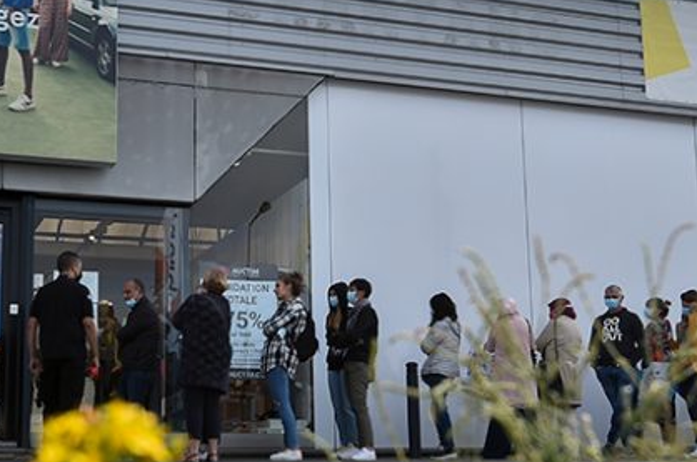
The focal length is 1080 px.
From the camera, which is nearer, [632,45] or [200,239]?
[200,239]

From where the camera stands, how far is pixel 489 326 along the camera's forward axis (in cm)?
206

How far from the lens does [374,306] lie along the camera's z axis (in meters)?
11.8

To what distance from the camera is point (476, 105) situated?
12.9 metres

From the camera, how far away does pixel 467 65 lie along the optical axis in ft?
42.3

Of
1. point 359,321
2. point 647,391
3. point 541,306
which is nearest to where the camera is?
point 647,391

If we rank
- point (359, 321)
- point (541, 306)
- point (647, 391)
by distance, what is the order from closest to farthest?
point (647, 391), point (359, 321), point (541, 306)

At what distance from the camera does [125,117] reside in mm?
11365

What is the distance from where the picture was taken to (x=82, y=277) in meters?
11.2

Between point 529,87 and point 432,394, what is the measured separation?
37.7 ft

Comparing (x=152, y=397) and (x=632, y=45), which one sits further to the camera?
(x=632, y=45)

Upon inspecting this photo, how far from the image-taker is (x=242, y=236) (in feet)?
40.1

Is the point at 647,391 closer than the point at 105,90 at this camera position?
Yes

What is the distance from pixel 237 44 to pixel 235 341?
3.28m

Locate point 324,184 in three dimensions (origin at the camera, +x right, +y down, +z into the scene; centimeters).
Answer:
(-28, -51, 1197)

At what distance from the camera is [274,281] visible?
12.1 meters

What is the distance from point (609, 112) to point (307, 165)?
401 cm

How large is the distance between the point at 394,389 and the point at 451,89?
35.9ft

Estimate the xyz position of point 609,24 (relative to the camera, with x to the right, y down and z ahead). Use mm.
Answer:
(3171, -2519, 13681)

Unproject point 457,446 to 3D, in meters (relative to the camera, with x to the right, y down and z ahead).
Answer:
(0.21, 0.42, 2.08)

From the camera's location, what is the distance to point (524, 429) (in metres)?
1.92

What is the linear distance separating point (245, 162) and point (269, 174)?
423 millimetres

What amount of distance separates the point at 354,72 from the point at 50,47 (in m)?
3.37
